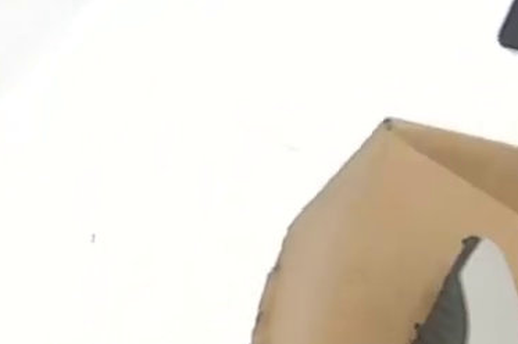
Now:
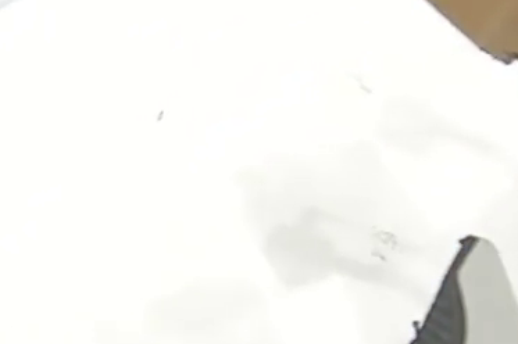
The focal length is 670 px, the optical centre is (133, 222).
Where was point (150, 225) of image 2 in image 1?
out of view
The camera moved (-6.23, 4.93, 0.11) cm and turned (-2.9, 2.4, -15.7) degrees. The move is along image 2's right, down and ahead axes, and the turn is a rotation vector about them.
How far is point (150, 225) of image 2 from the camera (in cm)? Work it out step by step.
In image 1: out of view, so can't triangulate
Estimated depth ≈ 39.9 cm
